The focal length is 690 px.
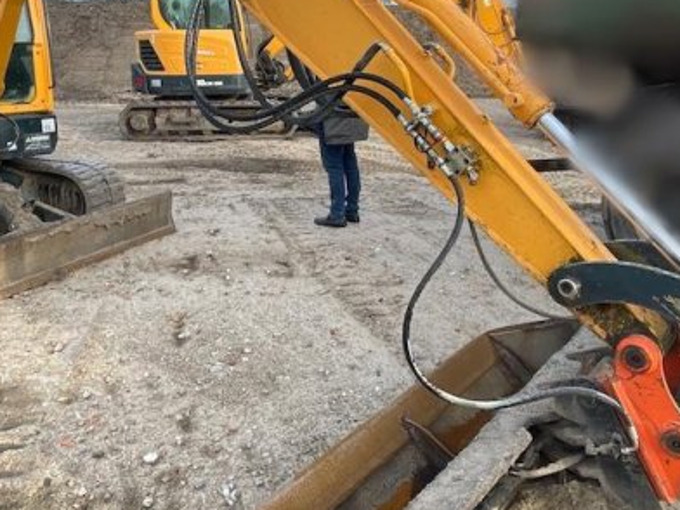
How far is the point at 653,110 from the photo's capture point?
4.56 metres

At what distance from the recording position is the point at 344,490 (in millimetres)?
2464

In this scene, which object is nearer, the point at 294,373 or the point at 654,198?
the point at 294,373

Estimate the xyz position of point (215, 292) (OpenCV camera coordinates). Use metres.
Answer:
(-0.86, 0.24, 4.80)

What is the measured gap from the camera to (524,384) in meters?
3.00

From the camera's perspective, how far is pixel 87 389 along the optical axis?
11.7 ft

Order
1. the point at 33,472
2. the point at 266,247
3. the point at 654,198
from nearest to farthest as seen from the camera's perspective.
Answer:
the point at 33,472
the point at 654,198
the point at 266,247

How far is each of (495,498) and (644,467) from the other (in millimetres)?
476

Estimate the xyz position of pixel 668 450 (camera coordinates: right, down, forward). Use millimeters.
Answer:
(971, 569, 2132)

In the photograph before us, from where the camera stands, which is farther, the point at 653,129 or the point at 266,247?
the point at 266,247

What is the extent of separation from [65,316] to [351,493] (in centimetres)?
260

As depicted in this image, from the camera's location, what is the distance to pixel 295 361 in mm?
3835

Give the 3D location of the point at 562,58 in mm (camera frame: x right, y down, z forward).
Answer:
(1695, -1507, 5189)

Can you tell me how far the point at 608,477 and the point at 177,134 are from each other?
37.8ft

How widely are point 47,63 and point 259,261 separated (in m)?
2.45

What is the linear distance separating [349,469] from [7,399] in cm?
192

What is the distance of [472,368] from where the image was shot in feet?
9.81

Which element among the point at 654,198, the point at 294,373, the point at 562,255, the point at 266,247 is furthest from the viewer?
the point at 266,247

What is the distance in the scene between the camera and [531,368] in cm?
304

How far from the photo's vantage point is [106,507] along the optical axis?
8.89ft

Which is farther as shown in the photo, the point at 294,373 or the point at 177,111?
the point at 177,111

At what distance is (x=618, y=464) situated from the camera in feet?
7.47

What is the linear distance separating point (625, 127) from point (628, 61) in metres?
0.47
